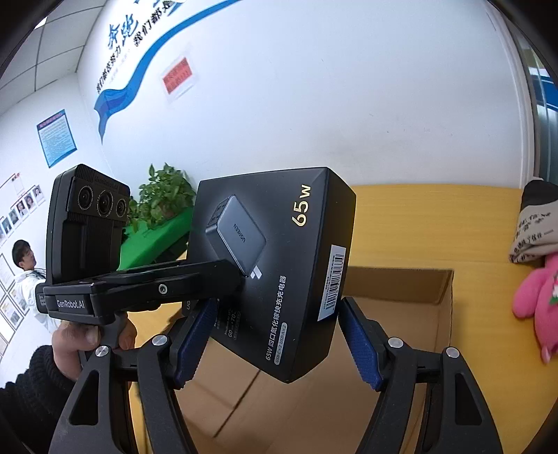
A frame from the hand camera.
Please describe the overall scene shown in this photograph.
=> A black gripper holds a dark box with gold lettering above an open brown cardboard box on a yellowish wooden surface. A hand in a dark sleeve is visible at the left, and a pink item and a grey and black fabric item lie at the right. The white wall behind bears blue decoration, writing and posted notices.
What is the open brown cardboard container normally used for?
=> It is normally used for storing or shipping goods.
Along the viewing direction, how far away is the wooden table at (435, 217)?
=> The z-distance from the camera to the wooden table at (435, 217) is 45.4 cm.
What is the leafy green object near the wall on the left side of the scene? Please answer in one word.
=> Plant
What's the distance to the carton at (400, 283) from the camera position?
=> The image puts the carton at (400, 283) at a depth of 28.7 cm.
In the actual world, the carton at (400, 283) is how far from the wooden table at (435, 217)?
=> Straight-line distance, the carton at (400, 283) to the wooden table at (435, 217): 31.5 cm.
